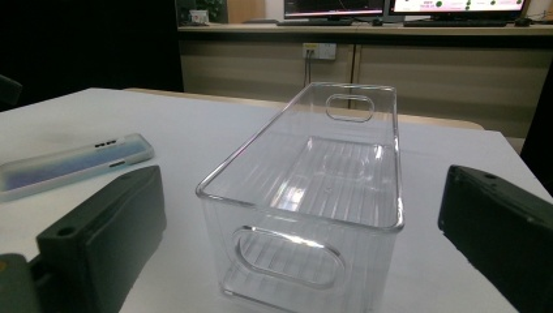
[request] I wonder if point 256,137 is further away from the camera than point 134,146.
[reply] No
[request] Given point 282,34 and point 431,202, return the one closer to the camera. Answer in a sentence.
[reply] Of point 282,34 and point 431,202, the camera is closer to point 431,202.
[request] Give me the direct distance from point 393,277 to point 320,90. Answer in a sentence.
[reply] The Euclidean distance from point 393,277 to point 320,90 measures 22.8 cm.
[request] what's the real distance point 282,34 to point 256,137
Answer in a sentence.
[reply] The segment joining point 282,34 and point 256,137 has a length of 139.3 cm.
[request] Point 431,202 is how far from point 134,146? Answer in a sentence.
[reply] The straight-line distance between point 134,146 and point 431,202 is 34.0 cm.
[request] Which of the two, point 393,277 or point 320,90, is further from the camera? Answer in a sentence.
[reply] Of point 393,277 and point 320,90, the camera is farther from point 320,90.
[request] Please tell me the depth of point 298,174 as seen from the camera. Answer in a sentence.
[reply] The picture puts point 298,174 at a depth of 29.5 cm.
